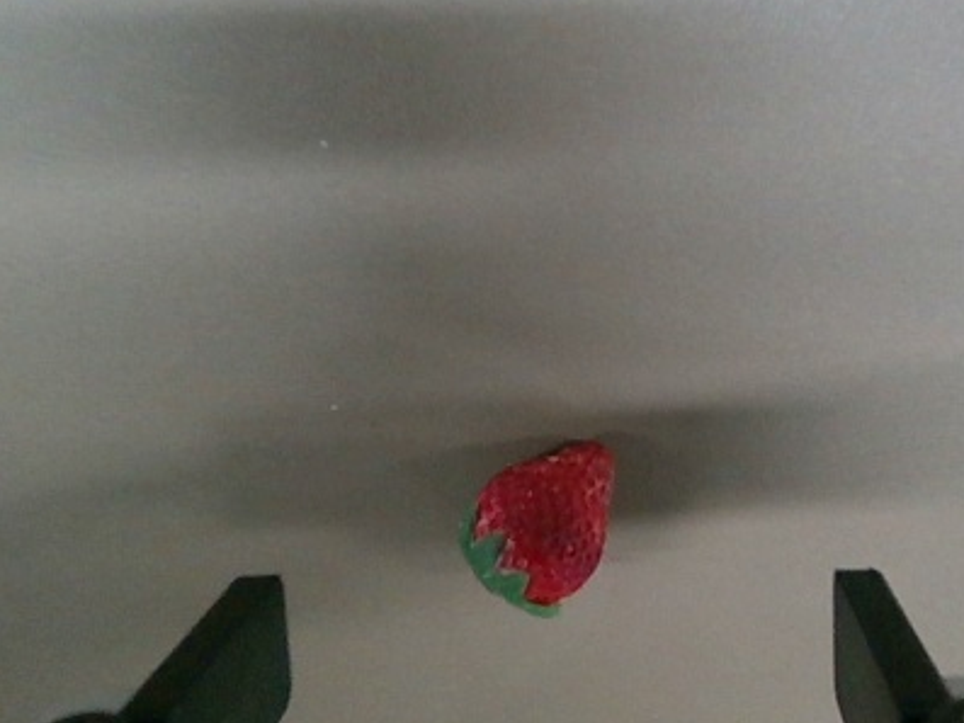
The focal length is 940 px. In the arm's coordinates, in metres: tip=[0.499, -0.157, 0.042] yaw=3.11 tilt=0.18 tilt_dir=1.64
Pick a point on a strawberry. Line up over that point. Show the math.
Strawberry: at (535, 530)
Going straight down, the gripper lands at: (571, 440)
Error right in the picture ≈ -0.008 m
Error up in the picture ≈ -0.013 m
Picture right, in the arm's axes = (cos(yaw), sin(yaw)) = (cos(3.11), sin(3.11)) = (-1.000, 0.032)
Picture up, in the arm's axes = (-sin(yaw), cos(yaw)) = (-0.032, -1.000)
Move = error right · picture right + error up · picture up = -0.008 · (-1.000, 0.032) + (-0.013) · (-0.032, -1.000) = (0.008, 0.013) m
New position = tip + move = (0.499, -0.157) + (0.008, 0.013) = (0.507, -0.144) m
Length of the move = √(0.008² + 0.013²) = 0.015 m
Already lined up (within 0.02 m)? 0.015 < 0.02, so yes
